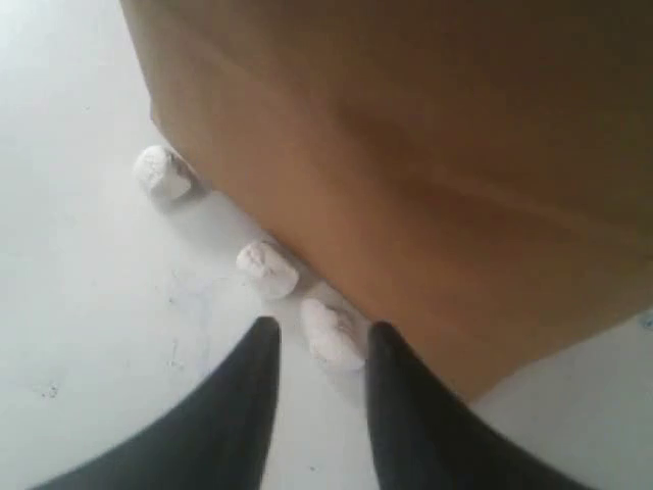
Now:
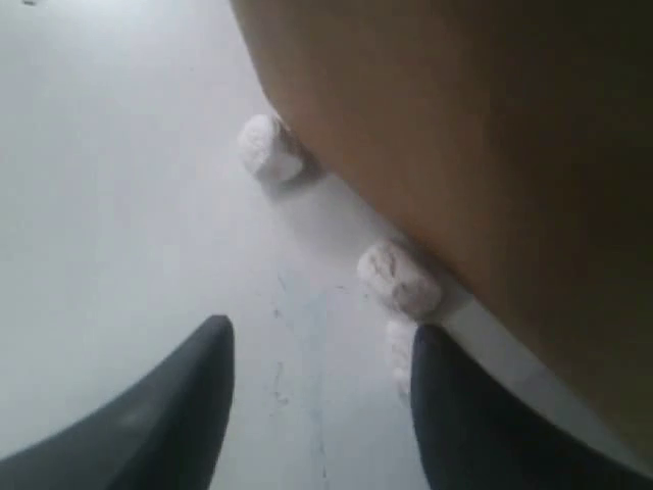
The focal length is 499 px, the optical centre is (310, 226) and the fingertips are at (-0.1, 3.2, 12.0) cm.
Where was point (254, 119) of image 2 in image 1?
[149, 149]
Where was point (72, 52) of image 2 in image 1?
out of view
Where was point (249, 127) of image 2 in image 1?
[144, 154]
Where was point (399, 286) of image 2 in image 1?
[268, 270]
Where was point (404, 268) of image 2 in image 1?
[271, 258]
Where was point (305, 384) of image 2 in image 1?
[196, 354]
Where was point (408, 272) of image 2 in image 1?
[274, 261]
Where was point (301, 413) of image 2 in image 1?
[194, 376]
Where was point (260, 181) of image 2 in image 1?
[154, 197]
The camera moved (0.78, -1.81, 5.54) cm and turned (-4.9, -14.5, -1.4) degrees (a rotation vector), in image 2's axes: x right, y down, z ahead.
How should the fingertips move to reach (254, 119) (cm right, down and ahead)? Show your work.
In image 1: (149, 149)
Lens distortion: small, but the shift is too small to rely on once the turn is undone
Depth ~ 18.7 cm
Right of the camera = (x - centre x) * depth / focal length = (254 - 310) * 18.7 / 499 = -2.1 cm
Down from the camera = (y - centre y) * depth / focal length = (119 - 226) * 18.7 / 499 = -4.0 cm
Offset = (right, down, depth) - fingertips = (-2.1, -4.0, 18.7) - (-0.1, 3.2, 12.0) = (-2.0, -7.2, 6.7) cm
Is that point where the fingertips would close? no
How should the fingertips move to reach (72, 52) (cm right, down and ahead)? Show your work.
In image 1: out of view, so can't triangulate
Depth ~ 24.1 cm
Right of the camera ~ -11.2 cm
Down from the camera ~ -8.3 cm
Offset = (right, down, depth) - fingertips = (-11.2, -8.3, 24.1) - (-0.1, 3.2, 12.0) = (-11.1, -11.5, 12.1) cm
Is that point where the fingertips would close? no
